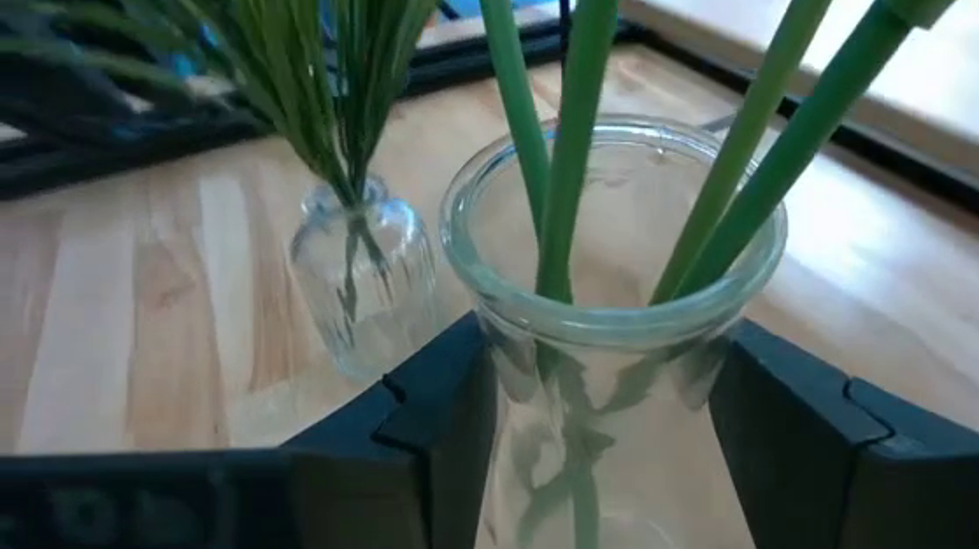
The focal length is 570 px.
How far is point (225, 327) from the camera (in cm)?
31.5
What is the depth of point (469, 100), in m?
0.532
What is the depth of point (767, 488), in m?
0.079
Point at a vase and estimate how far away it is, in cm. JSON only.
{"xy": [360, 253], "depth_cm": 25.0}
